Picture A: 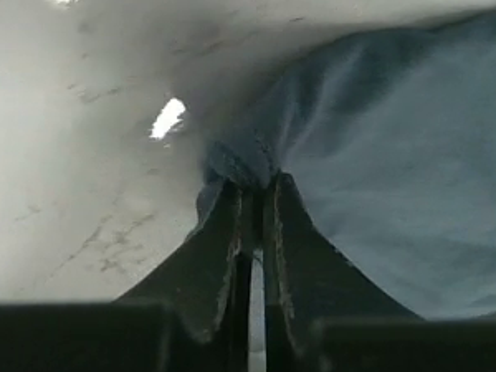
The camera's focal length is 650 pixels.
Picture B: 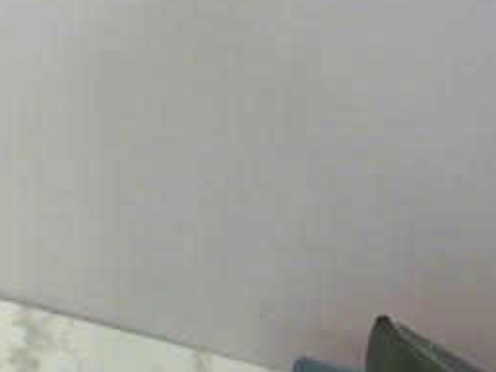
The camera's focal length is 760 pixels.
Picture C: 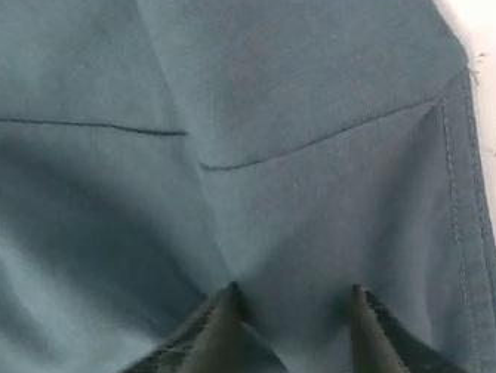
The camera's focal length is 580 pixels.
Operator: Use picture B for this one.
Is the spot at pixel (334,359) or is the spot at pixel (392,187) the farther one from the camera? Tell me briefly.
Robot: That would be the spot at pixel (334,359).
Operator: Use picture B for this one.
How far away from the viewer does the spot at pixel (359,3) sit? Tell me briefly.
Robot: Estimated at 45.2 cm.
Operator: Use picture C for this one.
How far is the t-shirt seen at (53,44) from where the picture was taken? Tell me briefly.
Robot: It's about 14.0 cm away.
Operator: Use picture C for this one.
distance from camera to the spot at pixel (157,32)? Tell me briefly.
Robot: Looks like 12.9 cm.
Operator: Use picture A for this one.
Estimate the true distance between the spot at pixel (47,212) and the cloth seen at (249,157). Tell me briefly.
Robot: Best guess: 7.1 cm.
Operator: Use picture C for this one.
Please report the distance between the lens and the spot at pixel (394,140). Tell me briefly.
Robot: Depth: 13.5 cm.
